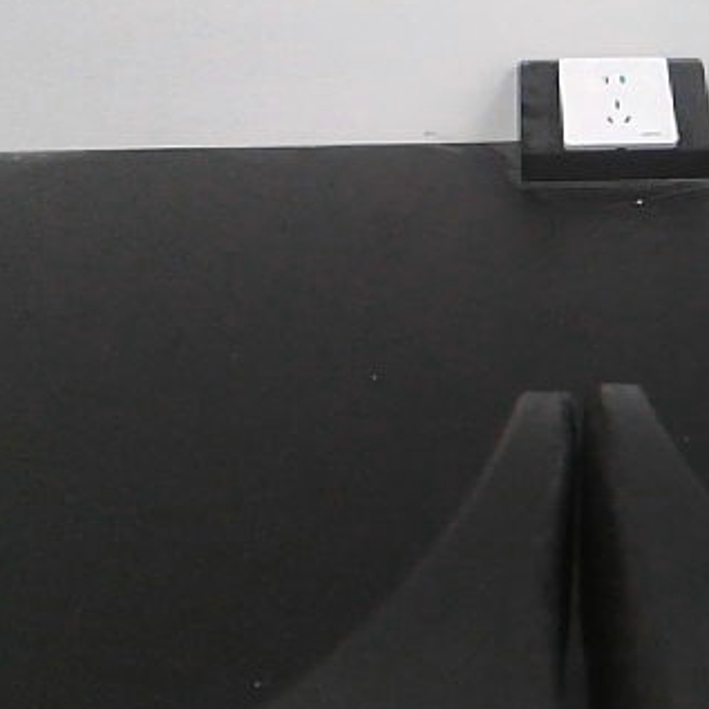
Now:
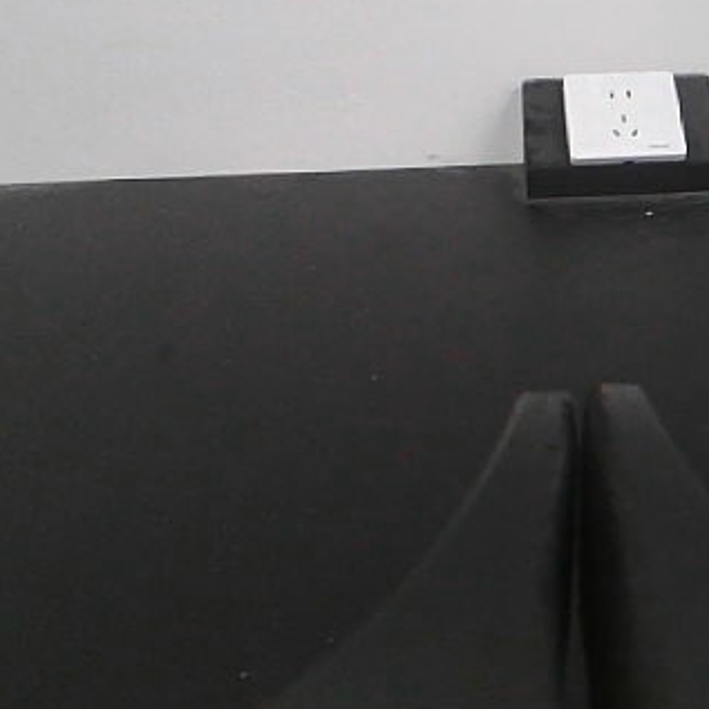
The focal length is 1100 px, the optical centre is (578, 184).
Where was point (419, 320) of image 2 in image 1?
[416, 313]
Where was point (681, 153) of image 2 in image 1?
[672, 141]
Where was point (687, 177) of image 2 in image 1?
[677, 164]
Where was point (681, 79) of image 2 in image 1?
[674, 65]
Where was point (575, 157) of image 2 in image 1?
[569, 143]
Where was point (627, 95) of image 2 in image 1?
[621, 80]
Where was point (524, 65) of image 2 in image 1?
[520, 46]
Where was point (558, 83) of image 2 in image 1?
[553, 66]
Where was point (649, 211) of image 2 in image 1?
[640, 199]
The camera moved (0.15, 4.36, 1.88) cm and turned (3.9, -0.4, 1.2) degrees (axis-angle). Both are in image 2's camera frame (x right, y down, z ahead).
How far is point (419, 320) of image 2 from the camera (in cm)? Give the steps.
In image 1: (416, 313)
Lens distortion: small
With the camera's turn undone = (416, 313) rotated by (-3.9, 0.4, -1.2) degrees = (426, 393)
Parallax in y = 393 − 320 = 73 px
Pixels from centre = 393 − 184 = 209 px
Depth = (focal length × move down − pixels from centre × move ahead) / parallax = (1100 × 4.36 − 209 × 1.88) / 73 = (4796 − 392.92) / 73 = 4403.08 / 73 = 60.3 cm
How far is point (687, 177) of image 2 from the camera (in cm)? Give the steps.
In image 1: (677, 164)
Lens distortion: small
With the camera's turn undone = (677, 164) rotated by (-3.9, 0.4, -1.2) degrees = (685, 237)
Parallax in y = 237 − 177 = 60 px
Pixels from centre = 237 − 184 = 53 px
Depth = (focal length × move down − pixels from centre × move ahead) / parallax = (1100 × 4.36 − 53 × 1.88) / 60 = (4796 − 99.64) / 60 = 4696.36 / 60 = 78.3 cm
